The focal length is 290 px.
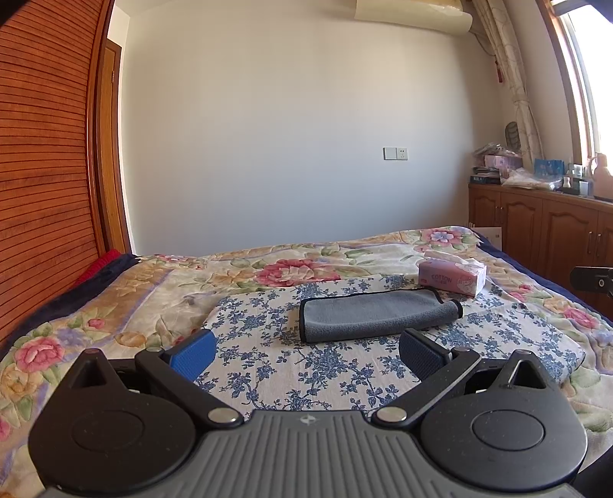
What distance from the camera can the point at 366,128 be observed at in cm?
169.1

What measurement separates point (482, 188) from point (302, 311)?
1.728 meters

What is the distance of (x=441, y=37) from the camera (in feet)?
4.770

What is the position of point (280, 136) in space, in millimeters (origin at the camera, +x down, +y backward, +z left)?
(-822, -1685, 183)

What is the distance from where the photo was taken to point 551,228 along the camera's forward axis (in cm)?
104.5

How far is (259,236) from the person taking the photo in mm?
1872

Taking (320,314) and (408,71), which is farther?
(408,71)

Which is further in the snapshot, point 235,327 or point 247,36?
point 247,36

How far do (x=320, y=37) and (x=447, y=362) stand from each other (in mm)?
2088

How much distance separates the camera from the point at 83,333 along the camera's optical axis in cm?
47.3

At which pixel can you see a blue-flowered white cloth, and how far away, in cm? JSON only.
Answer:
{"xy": [306, 367], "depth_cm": 39.9}

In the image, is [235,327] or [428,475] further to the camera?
[235,327]

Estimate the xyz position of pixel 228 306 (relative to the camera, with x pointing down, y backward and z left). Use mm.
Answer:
(94, -642, 187)

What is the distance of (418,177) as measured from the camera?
1.798 meters

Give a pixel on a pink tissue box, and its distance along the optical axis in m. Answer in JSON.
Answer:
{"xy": [452, 277], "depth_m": 0.592}

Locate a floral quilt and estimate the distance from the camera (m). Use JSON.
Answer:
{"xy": [114, 306], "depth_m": 0.616}

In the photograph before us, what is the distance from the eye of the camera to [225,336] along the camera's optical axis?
50.4cm

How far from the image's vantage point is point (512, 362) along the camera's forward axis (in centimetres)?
7.7

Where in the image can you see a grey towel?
[377,313]

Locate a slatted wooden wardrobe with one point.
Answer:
(41, 172)

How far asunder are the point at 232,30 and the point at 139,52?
2.435 feet

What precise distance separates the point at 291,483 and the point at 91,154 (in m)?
1.137
